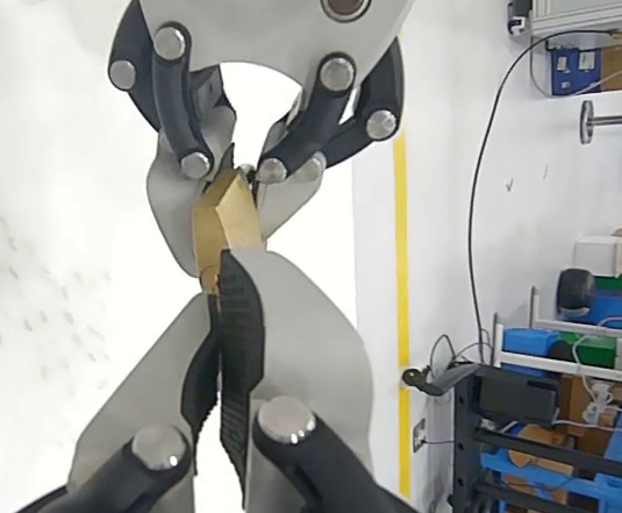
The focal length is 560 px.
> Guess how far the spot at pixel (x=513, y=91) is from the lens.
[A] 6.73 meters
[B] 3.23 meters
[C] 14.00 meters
[B] 3.23 meters
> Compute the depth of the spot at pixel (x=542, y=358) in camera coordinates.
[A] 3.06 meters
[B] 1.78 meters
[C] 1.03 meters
[A] 3.06 meters
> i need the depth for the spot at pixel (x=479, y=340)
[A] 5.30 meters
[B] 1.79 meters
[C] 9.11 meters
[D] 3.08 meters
[D] 3.08 meters
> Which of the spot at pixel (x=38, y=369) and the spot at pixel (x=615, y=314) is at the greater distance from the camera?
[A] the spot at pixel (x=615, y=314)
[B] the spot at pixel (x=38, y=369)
[A] the spot at pixel (x=615, y=314)
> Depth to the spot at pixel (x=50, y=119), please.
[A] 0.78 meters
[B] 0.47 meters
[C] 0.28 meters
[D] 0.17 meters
[C] 0.28 meters
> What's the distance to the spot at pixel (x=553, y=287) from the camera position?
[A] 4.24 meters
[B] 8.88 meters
[A] 4.24 meters
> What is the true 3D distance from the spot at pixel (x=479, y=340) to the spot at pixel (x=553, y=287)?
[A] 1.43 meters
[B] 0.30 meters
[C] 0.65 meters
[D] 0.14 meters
[A] 1.43 meters
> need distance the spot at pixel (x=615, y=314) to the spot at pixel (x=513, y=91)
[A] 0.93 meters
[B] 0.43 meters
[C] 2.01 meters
[C] 2.01 meters
